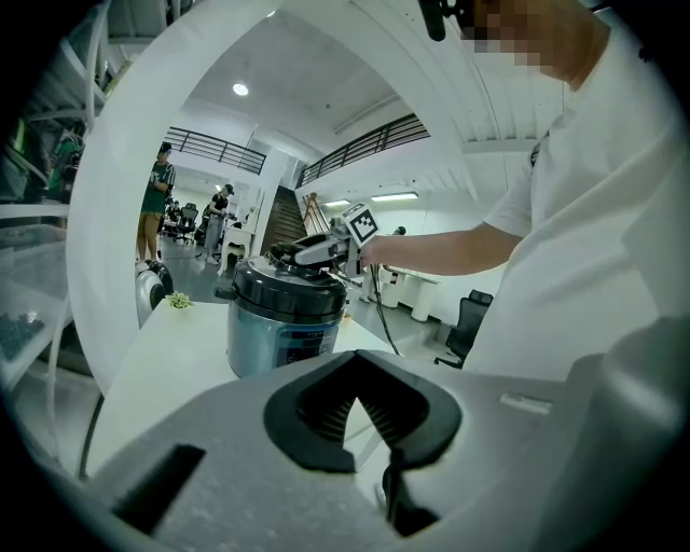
**Question:** Estimate the camera's range to the surface at [336, 187].
**Answer:** 3.98 m

**Question:** Where along the depth axis is the surface at [401, 327], counting from the camera?
**Answer:** 2.26 m

**Question:** How far back from the lens is the surface at [406, 188]?
**Answer:** 3.30 m

**Question:** Distance between the surface at [405, 164] and the surface at [336, 187] please
**Answer:** 2.10 m

**Question:** So how far away from us is the surface at [350, 417] in this picture?
**Answer:** 0.27 m

**Question:** From the camera's point of view, which is nearer: the surface at [405, 164] or the surface at [235, 204]?
**Answer:** the surface at [405, 164]

